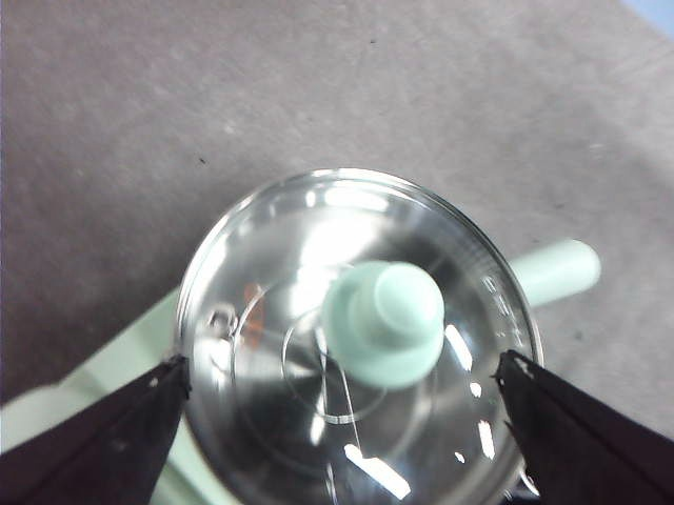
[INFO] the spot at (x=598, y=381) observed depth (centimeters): 38.8
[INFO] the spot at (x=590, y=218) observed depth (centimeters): 46.1
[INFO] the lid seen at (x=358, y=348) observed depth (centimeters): 17.5
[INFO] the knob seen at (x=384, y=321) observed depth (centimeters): 16.2
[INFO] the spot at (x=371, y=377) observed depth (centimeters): 17.6
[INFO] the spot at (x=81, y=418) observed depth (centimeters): 9.0
